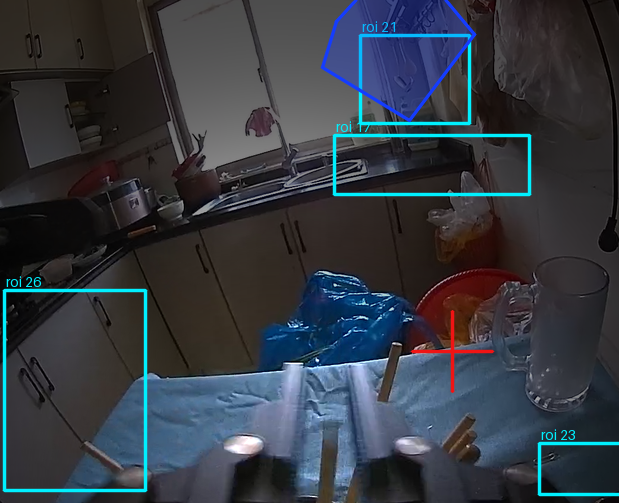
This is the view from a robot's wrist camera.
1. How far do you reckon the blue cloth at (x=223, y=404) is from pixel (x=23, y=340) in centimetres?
83.6
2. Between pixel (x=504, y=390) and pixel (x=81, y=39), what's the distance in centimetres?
218.5
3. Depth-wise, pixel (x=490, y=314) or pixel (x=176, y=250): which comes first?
pixel (x=490, y=314)
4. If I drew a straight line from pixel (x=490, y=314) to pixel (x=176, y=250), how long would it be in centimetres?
121.4
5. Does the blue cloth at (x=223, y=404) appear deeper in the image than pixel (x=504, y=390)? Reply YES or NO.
YES
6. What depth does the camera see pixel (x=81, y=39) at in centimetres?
139.7
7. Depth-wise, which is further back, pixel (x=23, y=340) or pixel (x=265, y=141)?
pixel (x=265, y=141)
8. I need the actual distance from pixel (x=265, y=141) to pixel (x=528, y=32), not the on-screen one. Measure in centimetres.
162.6
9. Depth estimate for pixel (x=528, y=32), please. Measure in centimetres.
38.3
